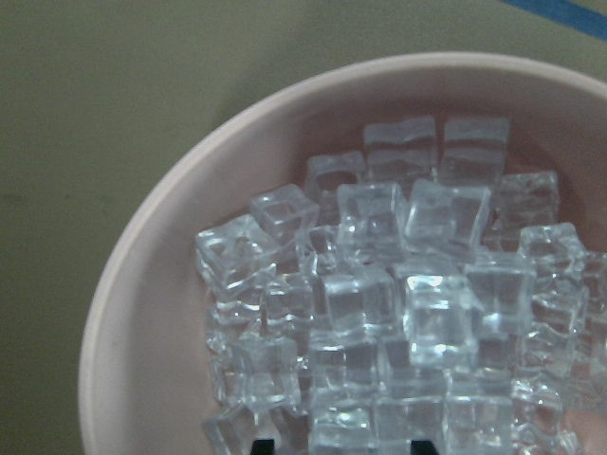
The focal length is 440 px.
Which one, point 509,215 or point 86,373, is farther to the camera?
point 509,215

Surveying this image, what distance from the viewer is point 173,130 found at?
0.696 feet

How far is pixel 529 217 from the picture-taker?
158 mm

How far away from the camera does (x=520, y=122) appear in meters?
0.136

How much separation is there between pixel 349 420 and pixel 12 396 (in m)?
0.189

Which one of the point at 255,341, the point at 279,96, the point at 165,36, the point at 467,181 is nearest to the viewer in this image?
the point at 279,96

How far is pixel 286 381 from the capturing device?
0.171 metres

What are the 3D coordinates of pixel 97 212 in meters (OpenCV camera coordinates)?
(-0.104, -0.007, 0.219)

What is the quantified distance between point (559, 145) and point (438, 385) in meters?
0.093

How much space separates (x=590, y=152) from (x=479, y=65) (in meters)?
0.053

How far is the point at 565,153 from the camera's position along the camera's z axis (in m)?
0.141

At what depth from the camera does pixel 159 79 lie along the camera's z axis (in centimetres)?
20.9

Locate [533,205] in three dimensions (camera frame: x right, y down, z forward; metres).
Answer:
(0.082, -0.007, 0.158)

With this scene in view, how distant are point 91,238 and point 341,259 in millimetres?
137

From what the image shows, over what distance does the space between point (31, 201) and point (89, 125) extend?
49 mm

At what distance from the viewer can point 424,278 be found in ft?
0.500

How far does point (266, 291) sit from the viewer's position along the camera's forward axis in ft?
0.558

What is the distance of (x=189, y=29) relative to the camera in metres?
0.205

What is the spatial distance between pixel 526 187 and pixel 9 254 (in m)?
0.242

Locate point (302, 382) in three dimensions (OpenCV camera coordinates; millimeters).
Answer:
(-1, 60, 169)

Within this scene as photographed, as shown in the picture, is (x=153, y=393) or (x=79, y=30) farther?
(x=79, y=30)

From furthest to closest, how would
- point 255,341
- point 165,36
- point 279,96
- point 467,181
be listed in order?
1. point 165,36
2. point 255,341
3. point 467,181
4. point 279,96

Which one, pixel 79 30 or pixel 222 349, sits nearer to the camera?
pixel 222 349
